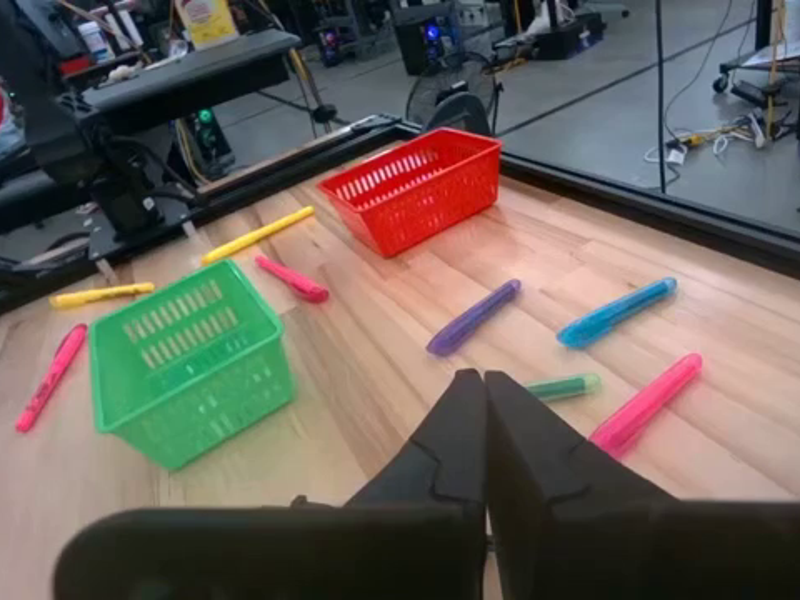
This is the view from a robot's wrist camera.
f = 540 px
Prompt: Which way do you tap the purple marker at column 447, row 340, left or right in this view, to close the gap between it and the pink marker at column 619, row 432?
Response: right

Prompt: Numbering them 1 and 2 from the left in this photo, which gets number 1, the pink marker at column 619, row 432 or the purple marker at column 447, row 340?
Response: the purple marker

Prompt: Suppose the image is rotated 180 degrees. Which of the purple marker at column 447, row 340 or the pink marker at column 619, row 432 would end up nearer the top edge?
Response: the pink marker

